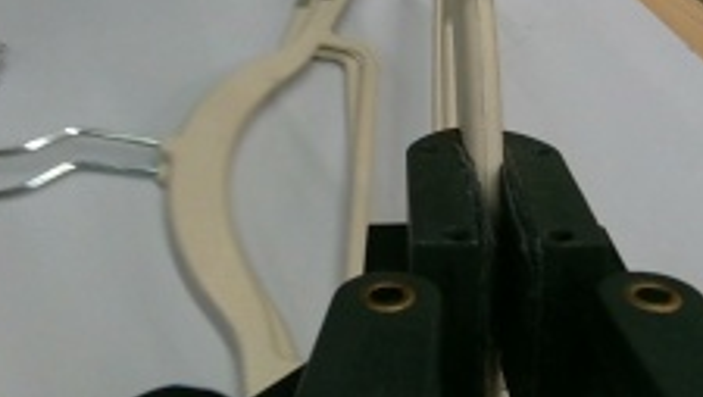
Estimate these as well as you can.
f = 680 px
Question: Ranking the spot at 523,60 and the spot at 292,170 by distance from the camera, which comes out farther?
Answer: spot at 523,60

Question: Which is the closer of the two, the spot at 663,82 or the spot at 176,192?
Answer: spot at 176,192

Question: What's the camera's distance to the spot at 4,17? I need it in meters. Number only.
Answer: 0.272

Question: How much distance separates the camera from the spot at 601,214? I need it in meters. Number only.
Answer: 0.282

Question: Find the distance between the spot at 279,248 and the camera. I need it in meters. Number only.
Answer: 0.239

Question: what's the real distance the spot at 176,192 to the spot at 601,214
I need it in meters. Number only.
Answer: 0.171

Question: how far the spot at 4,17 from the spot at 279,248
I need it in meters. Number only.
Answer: 0.144

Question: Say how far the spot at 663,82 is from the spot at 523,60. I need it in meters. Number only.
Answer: 0.084

